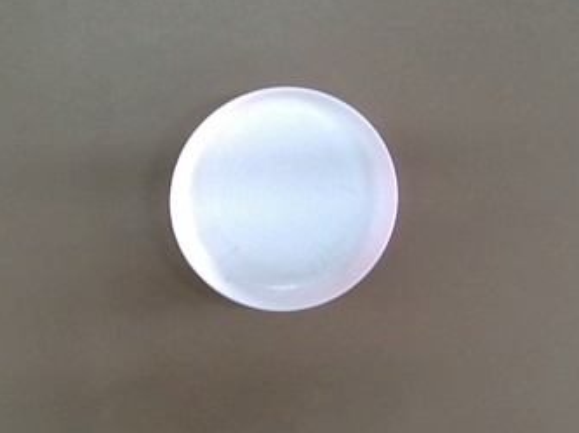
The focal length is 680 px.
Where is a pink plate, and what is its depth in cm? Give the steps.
Position in the image: (284, 197)
Endpoints: (202, 280), (364, 118)
Span in the image = sqrt((364 - 202)**2 + (280 - 118)**2) = 229 px
Real span ~ 18.7 cm
Depth = focal length * real span / span in the image = 680 * 18.7 / 229 = 55.5 cm
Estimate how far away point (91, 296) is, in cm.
57.3
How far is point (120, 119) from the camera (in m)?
0.535
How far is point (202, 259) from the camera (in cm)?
56.2
